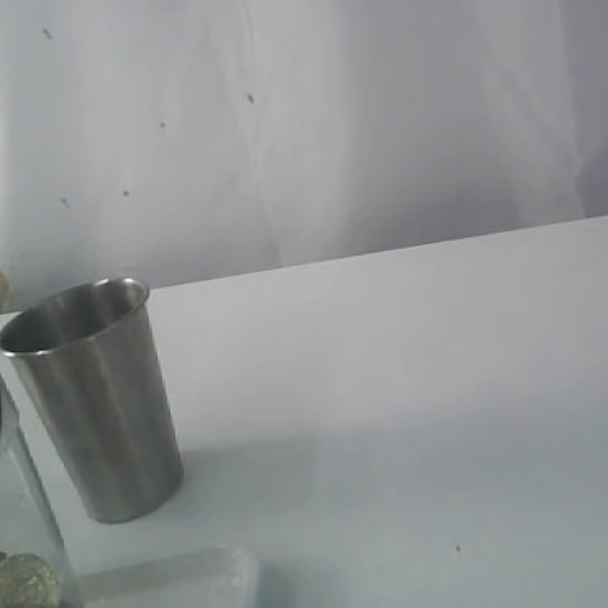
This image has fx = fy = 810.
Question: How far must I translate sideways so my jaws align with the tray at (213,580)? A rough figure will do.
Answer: Left: 5 centimetres

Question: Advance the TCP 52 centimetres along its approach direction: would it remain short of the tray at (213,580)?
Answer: Nope

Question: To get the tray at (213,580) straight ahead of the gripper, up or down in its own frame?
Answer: Down

